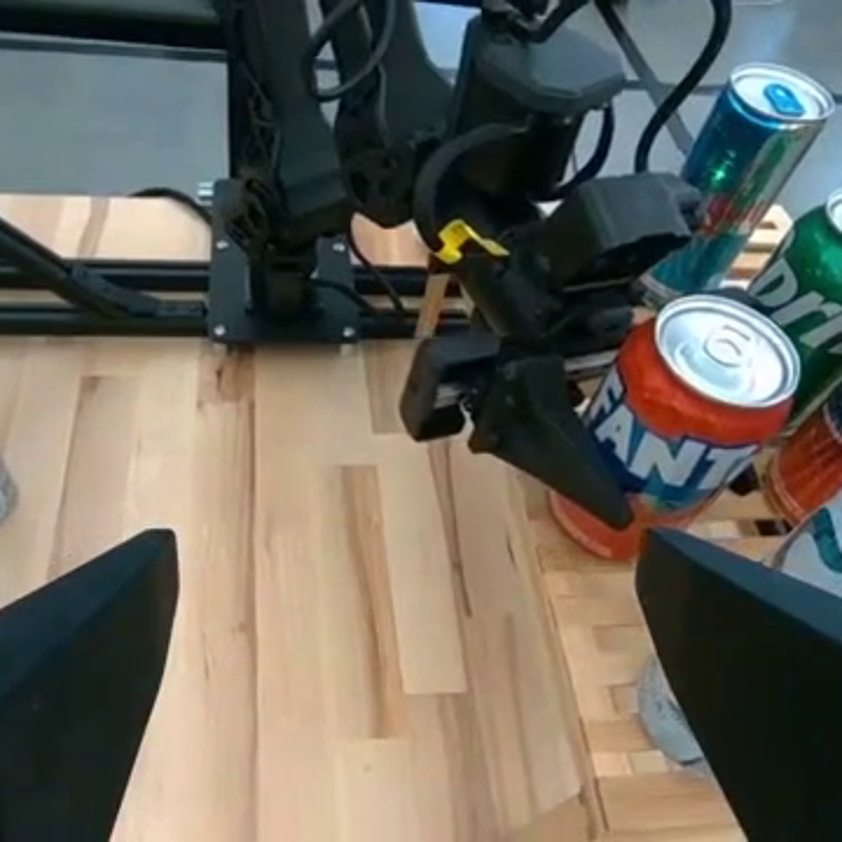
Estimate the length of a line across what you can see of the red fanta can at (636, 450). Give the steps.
Physical size: about 12.5 cm
Edge pixels: (561, 526), (768, 319)
Size in the image = sqrt((768 - 561)^2 + (526 - 319)^2) = 293 px
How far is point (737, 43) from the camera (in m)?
2.896
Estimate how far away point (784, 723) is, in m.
0.077
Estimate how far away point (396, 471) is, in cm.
57.9
